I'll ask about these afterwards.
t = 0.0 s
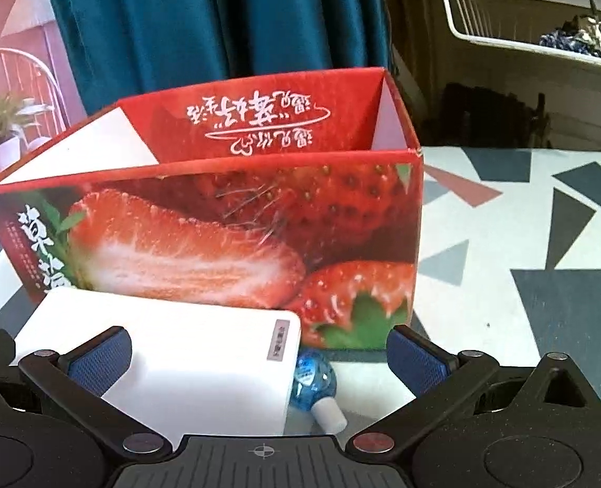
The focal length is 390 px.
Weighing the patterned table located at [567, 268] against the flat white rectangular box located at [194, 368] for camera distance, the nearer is the flat white rectangular box.
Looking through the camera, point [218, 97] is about 38 cm away.
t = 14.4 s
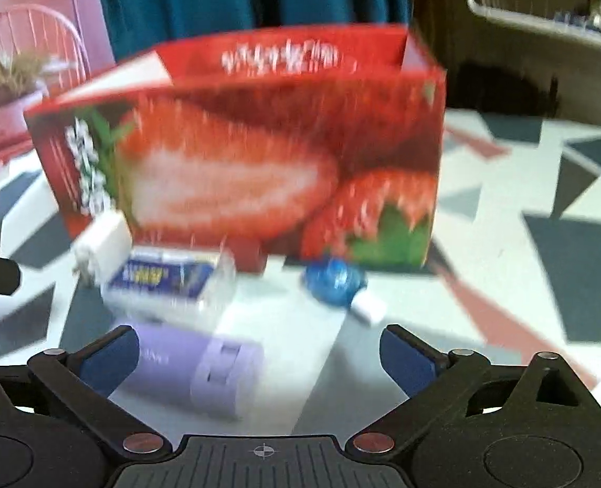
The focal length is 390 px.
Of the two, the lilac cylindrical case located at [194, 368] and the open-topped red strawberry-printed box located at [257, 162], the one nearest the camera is the lilac cylindrical case.
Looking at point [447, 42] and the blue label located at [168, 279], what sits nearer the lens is the blue label located at [168, 279].
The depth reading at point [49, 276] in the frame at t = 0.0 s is 25 cm.
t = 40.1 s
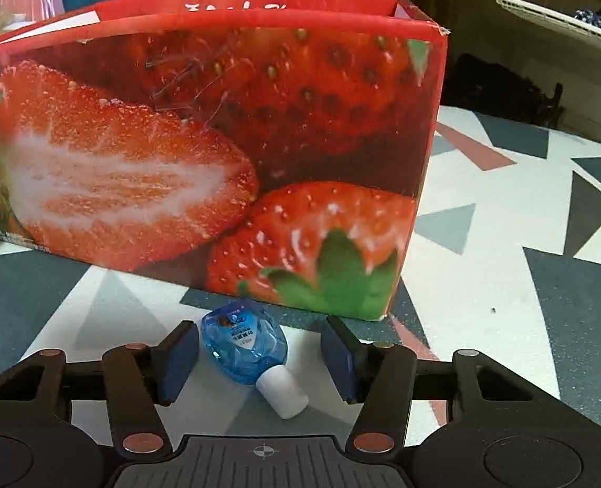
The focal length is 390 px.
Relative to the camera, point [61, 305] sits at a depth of 18 cm.
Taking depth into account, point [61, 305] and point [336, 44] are 18 cm apart.
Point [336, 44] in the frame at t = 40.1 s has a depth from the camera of 11 cm.
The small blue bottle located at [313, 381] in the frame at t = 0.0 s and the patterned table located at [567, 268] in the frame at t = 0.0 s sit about 23 cm from each other.
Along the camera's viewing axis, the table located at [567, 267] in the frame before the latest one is 24 cm out.
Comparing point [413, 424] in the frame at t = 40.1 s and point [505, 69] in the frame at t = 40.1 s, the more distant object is point [505, 69] in the frame at t = 40.1 s.
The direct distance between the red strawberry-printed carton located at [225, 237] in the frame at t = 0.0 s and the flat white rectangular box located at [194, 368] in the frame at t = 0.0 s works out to 7 cm.
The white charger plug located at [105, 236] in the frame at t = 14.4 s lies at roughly 26 cm from the camera.
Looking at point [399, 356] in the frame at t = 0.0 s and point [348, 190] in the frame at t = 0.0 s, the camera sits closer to point [399, 356] in the frame at t = 0.0 s.
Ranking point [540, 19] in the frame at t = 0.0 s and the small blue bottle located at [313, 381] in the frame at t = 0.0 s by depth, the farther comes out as point [540, 19] in the frame at t = 0.0 s.
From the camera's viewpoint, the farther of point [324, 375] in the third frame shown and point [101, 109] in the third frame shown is point [324, 375] in the third frame shown.
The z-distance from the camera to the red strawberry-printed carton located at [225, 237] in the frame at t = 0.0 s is 20 cm.
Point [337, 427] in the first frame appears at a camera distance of 19 cm.
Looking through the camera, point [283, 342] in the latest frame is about 15 cm away.
